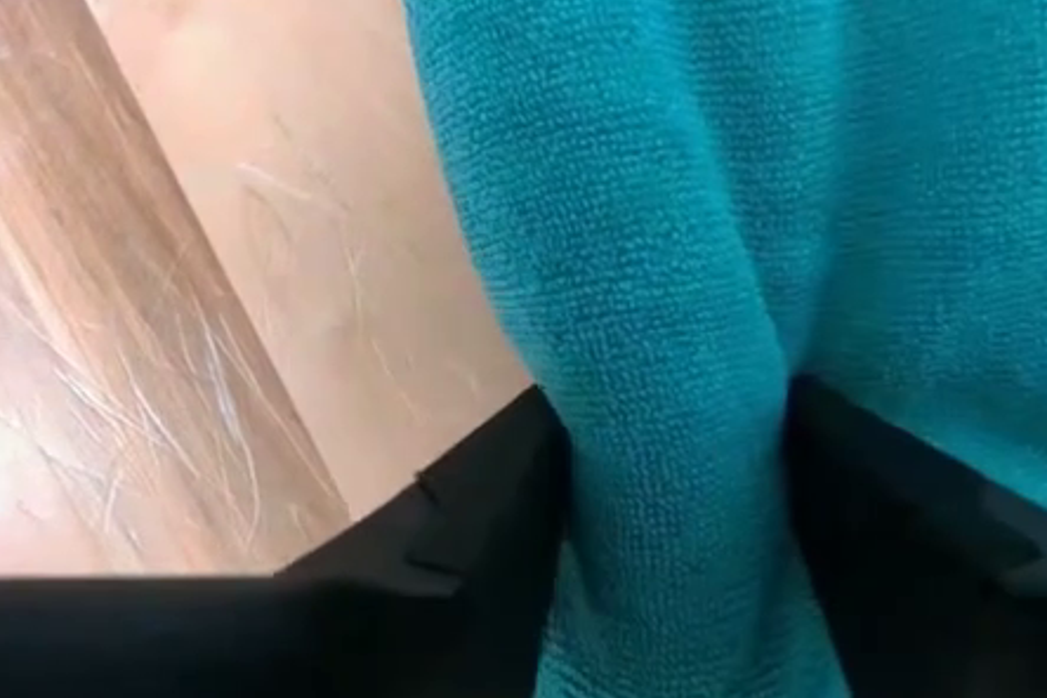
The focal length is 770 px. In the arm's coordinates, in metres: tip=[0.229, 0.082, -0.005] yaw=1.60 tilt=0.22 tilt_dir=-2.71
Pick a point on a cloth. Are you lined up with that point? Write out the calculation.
Cloth: at (899, 121)
Where the gripper would land: (686, 418)
Error right in the image ≈ 0.028 m
Error up in the image ≈ 0.041 m
Image right, in the arm's axes = (cos(yaw), sin(yaw)) = (cos(1.60), sin(1.60)) = (-0.029, 1.000)
Image up, in the arm's axes = (-sin(yaw), cos(yaw)) = (-1.000, -0.029)
Move = error right × image right + error up × image up = 0.028 × (-0.029, 1.000) + 0.041 × (-1.000, -0.029) = (-0.042, 0.027) m
Goal = tip + move = (0.229, 0.082) + (-0.042, 0.027) = (0.187, 0.109) m
Distance to move = √((-0.042)² + 0.027²) = 0.050 m
Lined up (within 0.02 m)? 0.050 ≥ 0.02, so no
